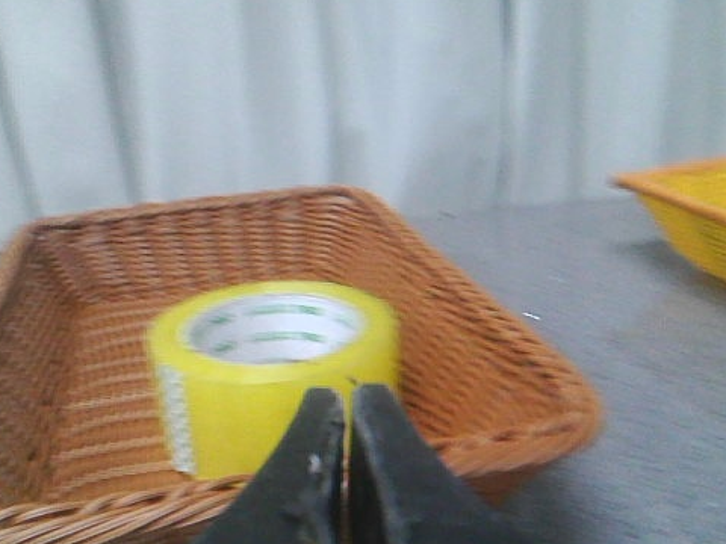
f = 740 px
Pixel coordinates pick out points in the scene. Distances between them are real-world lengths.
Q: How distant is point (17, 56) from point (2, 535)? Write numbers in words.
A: forty-eight centimetres
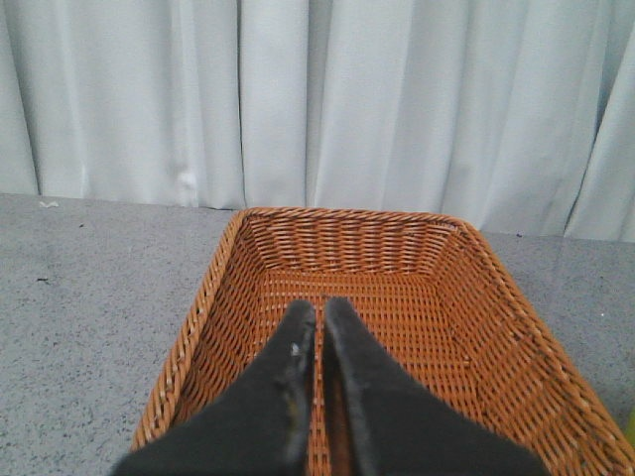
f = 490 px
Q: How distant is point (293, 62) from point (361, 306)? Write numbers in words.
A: thirty centimetres
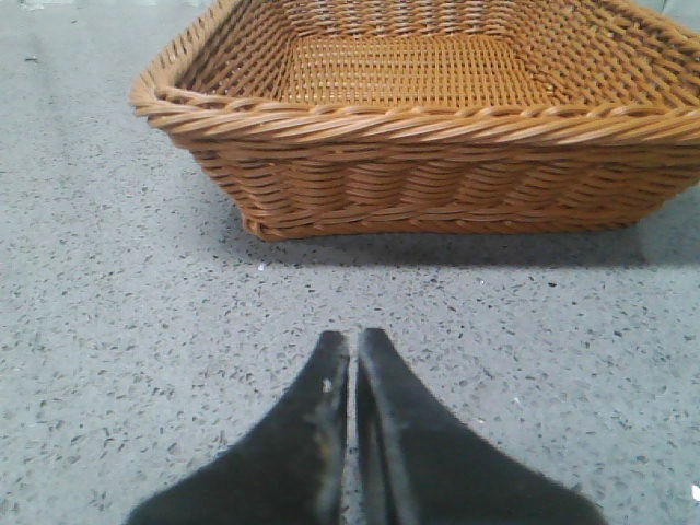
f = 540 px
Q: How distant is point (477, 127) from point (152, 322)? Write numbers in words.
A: thirteen centimetres
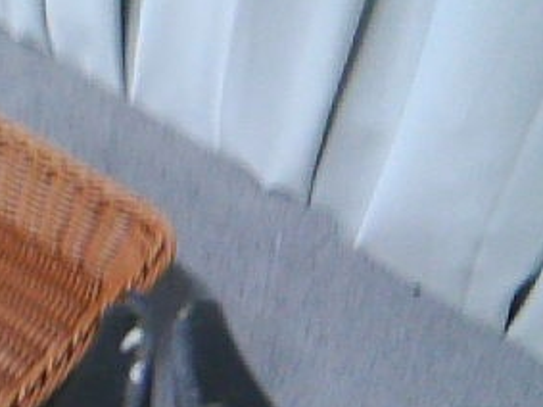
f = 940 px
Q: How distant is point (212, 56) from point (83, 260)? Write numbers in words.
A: eighteen centimetres
